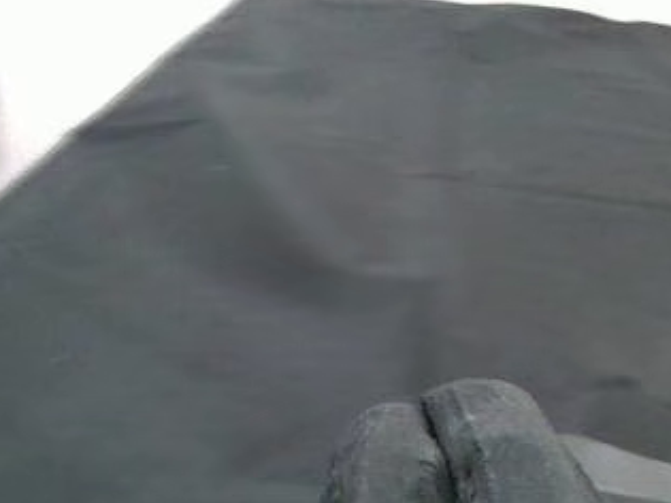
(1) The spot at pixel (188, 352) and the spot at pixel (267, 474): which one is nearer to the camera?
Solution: the spot at pixel (267, 474)
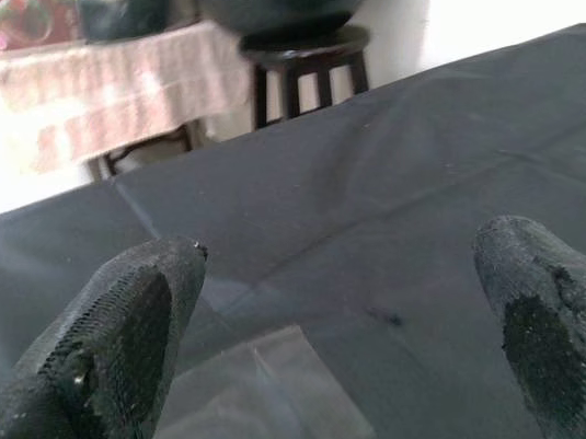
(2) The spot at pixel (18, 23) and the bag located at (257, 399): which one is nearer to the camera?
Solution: the bag located at (257, 399)
